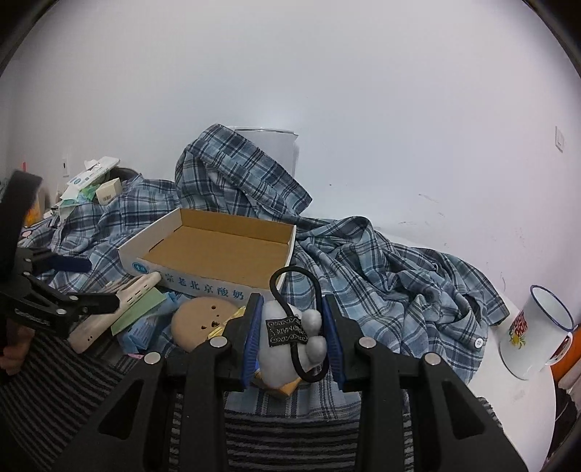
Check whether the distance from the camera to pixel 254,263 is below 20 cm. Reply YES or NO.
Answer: NO
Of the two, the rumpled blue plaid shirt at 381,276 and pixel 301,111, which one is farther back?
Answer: pixel 301,111
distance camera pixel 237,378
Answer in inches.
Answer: approximately 2.4 in
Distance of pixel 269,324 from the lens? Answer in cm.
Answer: approximately 10.0 cm
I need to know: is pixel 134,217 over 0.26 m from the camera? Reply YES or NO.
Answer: YES
